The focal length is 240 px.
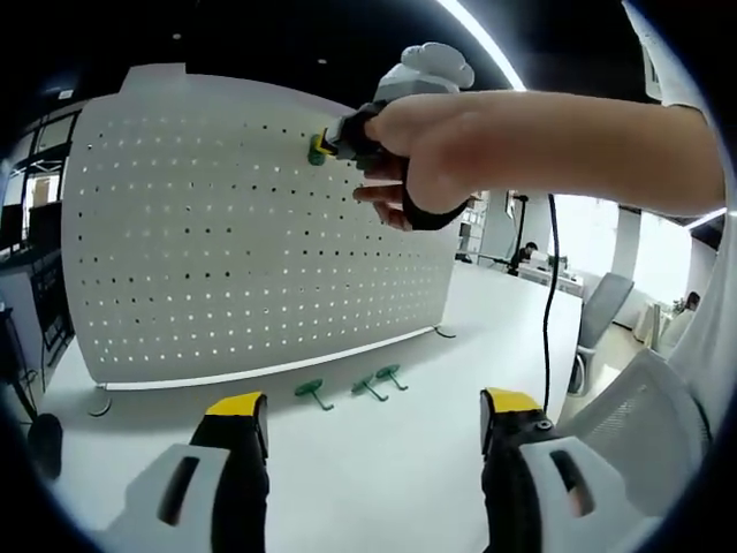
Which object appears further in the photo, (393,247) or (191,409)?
(393,247)

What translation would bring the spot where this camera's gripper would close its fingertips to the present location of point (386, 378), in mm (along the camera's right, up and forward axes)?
(25, -102, 240)

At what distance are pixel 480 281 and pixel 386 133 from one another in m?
1.323

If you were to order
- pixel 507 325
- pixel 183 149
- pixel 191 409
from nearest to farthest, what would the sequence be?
pixel 183 149, pixel 191 409, pixel 507 325

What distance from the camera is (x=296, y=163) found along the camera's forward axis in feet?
0.879

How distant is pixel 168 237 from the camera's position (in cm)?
19.6

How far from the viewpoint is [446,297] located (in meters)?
0.576

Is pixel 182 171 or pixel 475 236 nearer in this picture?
pixel 182 171

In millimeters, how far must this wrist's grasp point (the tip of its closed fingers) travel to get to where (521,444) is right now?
86

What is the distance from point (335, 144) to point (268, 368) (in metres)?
0.309

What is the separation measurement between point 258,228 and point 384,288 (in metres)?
0.239

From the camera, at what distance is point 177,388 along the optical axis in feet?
0.749

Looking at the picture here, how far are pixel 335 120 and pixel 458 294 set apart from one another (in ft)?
2.860

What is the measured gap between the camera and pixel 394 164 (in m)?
0.210

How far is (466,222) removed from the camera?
4.204 meters

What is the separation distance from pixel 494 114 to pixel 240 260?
0.284 m

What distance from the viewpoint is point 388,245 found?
407 millimetres

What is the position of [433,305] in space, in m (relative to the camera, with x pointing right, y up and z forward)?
(0.142, -0.055, 0.549)

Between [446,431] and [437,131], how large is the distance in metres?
0.315

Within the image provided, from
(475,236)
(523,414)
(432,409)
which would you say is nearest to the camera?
(523,414)

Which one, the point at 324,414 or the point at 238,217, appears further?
the point at 324,414

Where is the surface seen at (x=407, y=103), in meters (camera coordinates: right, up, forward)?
(0.022, 0.112, 0.122)

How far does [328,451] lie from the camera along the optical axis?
214 millimetres

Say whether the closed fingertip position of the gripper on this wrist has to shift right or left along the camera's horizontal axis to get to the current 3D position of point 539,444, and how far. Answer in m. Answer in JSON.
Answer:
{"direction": "right", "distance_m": 0.056}

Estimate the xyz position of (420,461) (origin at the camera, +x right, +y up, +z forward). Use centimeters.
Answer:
(5.4, -19.7, 21.1)

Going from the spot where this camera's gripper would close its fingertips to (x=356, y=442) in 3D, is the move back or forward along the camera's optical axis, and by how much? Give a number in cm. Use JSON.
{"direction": "forward", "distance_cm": 10.7}

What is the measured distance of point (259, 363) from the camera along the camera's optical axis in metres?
0.312
